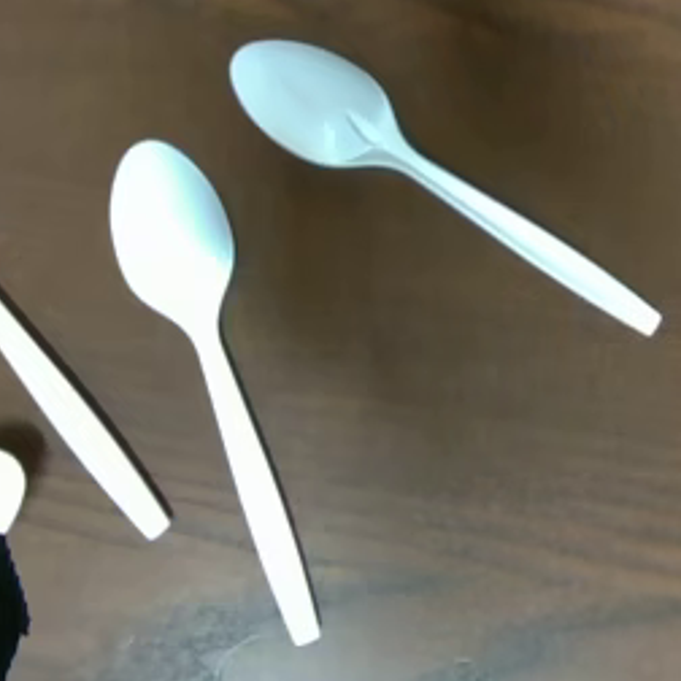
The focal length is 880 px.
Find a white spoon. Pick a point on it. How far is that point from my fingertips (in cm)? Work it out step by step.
Where the fingertips would meet: at (408, 580), depth: about 9.5 cm
White spoon: at (174, 241), depth: about 28.5 cm
Forward = object depth - fingertip depth = 28.5 - 9.5 = 19.0 cm
Right of the fingertips: about -7.8 cm
Down from the fingertips: about -4.3 cm
Total distance = sqrt(forward^2 + right^2 + down^2) = sqrt(19.0^2 + (-7.8)^2 + (-4.3)^2) = 21.0 cm
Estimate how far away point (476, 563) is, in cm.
27.8
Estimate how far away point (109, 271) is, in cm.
28.6
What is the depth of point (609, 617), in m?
0.28
